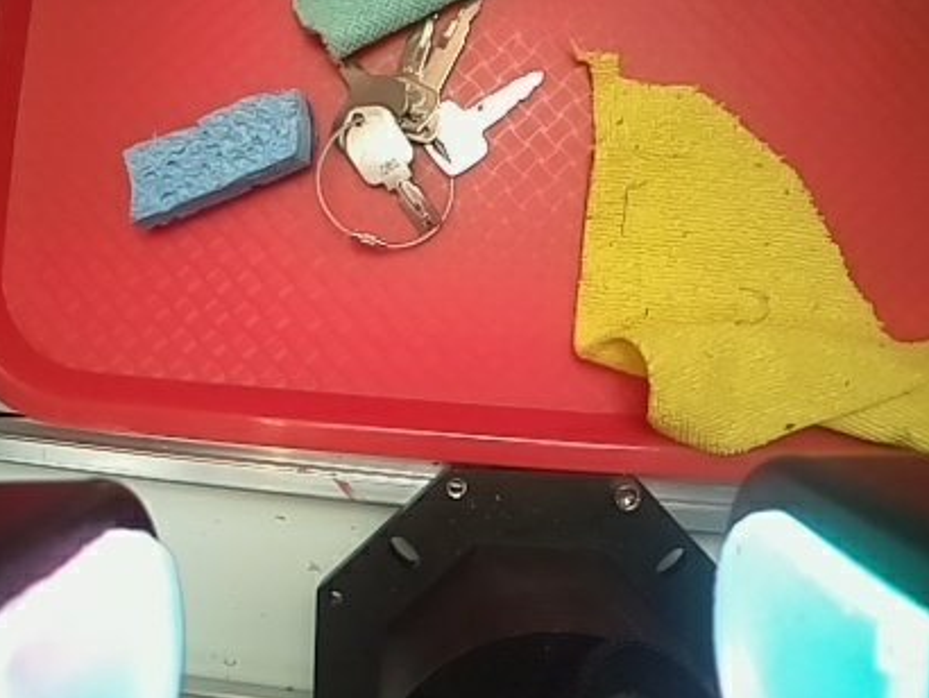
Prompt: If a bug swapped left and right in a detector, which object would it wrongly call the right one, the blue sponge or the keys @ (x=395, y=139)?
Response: the blue sponge

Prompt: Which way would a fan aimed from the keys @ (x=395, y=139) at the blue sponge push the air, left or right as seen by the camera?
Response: left

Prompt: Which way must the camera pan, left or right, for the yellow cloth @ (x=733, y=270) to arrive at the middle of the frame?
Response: right

